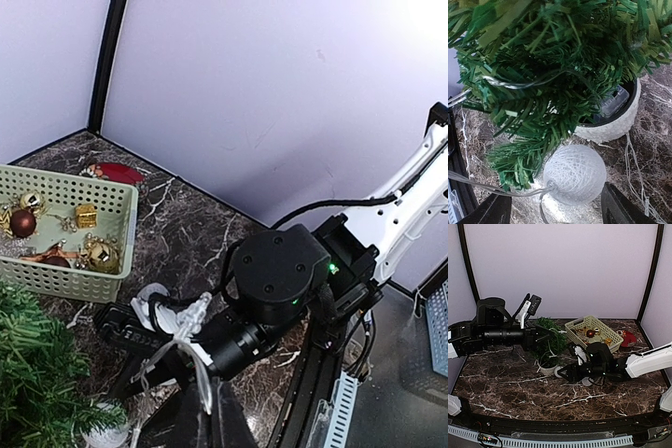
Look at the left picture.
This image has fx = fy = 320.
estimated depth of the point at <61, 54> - 60.0 cm
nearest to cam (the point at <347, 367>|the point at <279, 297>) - the point at <279, 297>
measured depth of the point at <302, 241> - 23.0 cm
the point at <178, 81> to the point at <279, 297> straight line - 65.6 cm
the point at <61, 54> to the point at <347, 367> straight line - 89.2 cm
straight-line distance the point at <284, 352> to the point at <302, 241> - 34.1 cm
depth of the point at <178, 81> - 71.6 cm
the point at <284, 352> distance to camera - 50.2 cm
